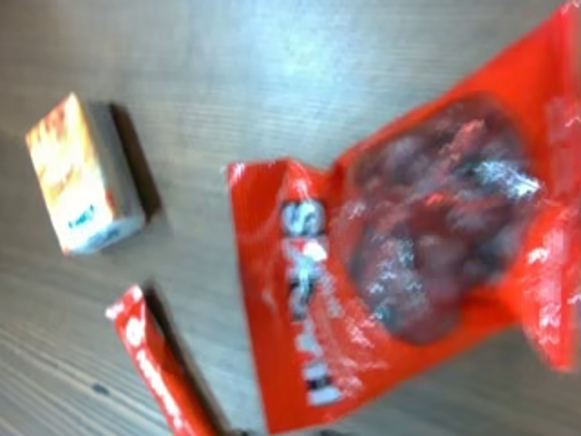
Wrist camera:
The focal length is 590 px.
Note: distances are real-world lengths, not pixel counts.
distance the spot at [125, 341] and the spot at [107, 172] 9.4 cm
distance the spot at [536, 366] and the spot at [11, 337] 34.1 cm
distance the spot at [426, 319] and the spot at [210, 393] 15.4 cm
Estimate the distance between the camera and the spot at [536, 366]. 22.1 cm
Could you estimate how far the spot at [125, 341] is from the camera? 32.4 cm
What depth does the camera see the spot at [426, 319] at? 19.6 cm
